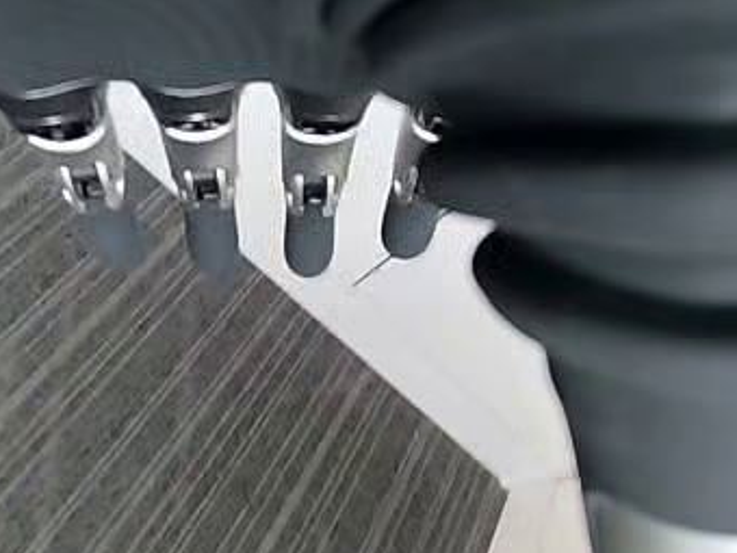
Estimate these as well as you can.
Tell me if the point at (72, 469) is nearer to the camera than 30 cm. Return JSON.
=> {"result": false}
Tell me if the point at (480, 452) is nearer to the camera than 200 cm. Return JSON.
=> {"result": true}
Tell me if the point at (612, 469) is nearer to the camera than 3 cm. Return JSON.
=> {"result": false}
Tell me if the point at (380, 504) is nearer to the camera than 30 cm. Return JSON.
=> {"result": false}
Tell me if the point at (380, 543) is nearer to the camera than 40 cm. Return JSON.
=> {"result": false}
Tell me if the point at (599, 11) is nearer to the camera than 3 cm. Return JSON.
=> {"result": false}
